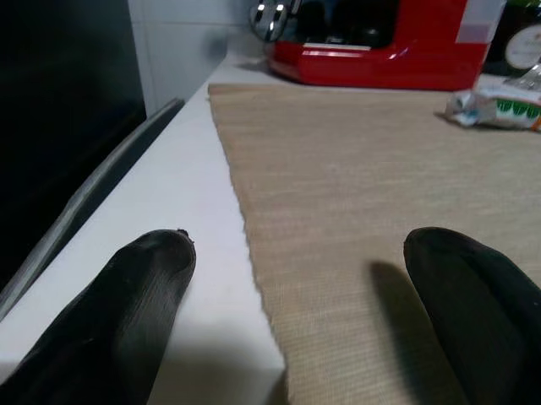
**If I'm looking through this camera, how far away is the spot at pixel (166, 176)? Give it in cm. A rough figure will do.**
~18 cm

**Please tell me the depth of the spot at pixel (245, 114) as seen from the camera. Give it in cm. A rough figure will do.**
~28 cm

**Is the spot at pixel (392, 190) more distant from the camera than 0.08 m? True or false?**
true

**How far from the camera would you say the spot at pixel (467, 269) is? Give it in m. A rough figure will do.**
~0.07 m

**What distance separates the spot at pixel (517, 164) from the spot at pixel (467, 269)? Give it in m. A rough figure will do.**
~0.19 m

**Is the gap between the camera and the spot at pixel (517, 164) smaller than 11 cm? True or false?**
false

